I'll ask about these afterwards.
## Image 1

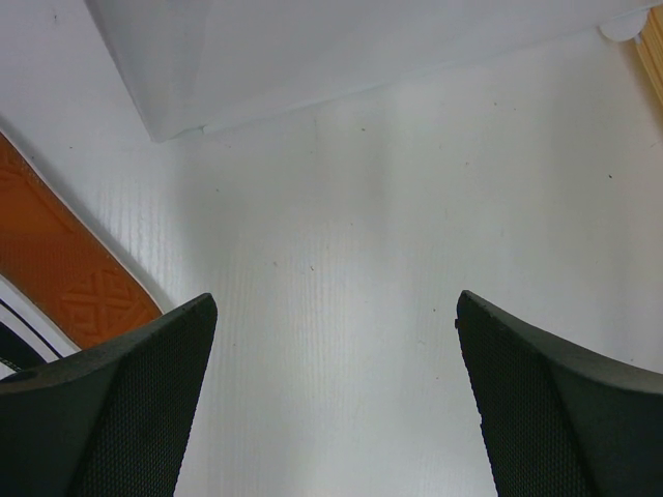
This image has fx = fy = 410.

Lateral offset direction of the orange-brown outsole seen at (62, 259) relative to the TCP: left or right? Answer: left
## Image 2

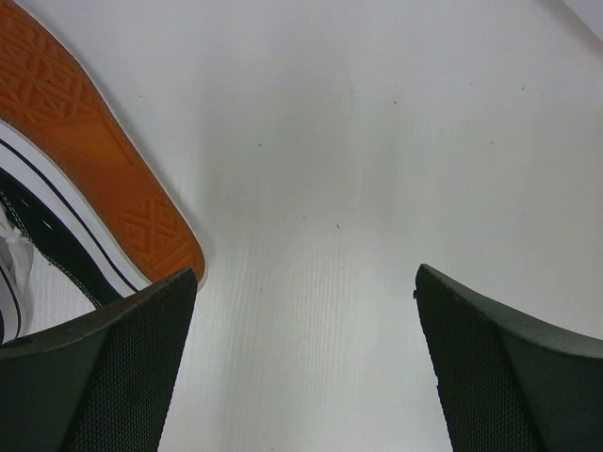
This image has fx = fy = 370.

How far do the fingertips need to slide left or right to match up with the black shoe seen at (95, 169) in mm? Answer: left: 122 mm
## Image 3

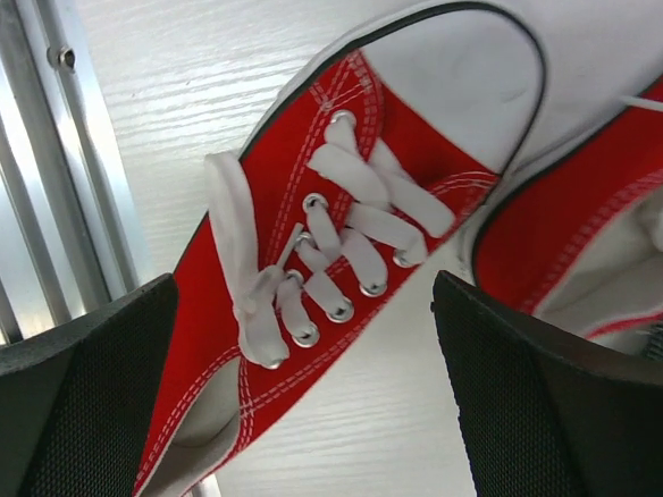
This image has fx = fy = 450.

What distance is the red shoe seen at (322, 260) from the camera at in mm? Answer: 167 mm
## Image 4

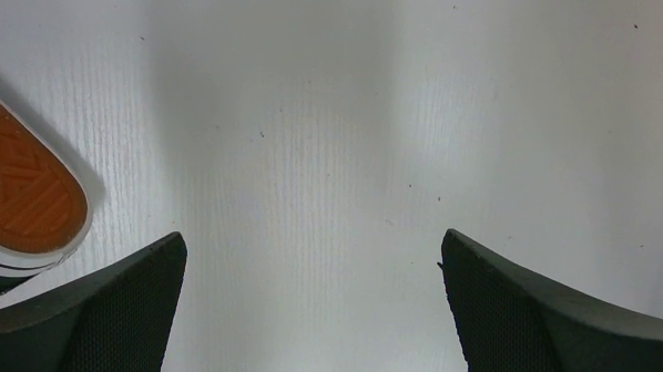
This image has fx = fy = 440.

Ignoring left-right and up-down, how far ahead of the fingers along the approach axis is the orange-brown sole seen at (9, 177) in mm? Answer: 53 mm
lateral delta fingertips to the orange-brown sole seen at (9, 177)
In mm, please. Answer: left: 144 mm
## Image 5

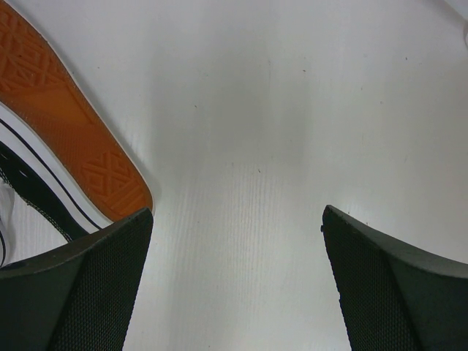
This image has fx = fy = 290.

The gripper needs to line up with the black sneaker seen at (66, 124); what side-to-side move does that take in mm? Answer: left: 125 mm
